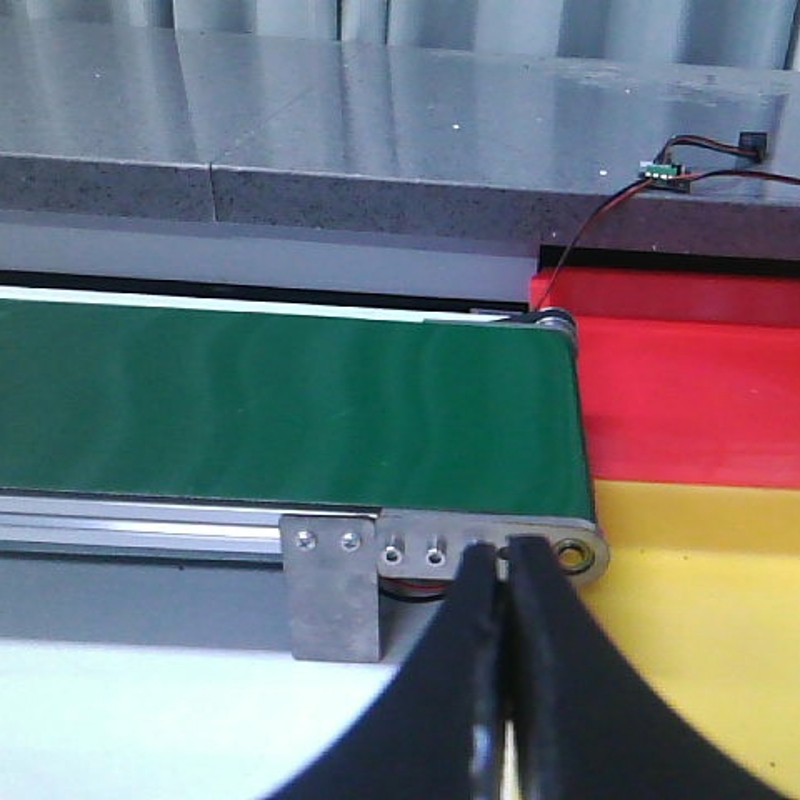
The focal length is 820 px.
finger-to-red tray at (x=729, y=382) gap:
0.425 metres
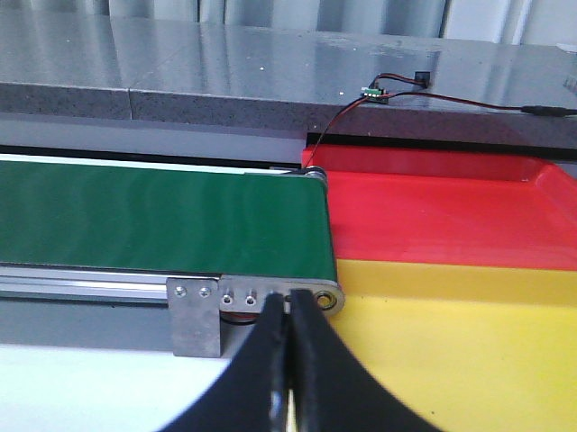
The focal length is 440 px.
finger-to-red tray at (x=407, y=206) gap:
0.424 metres
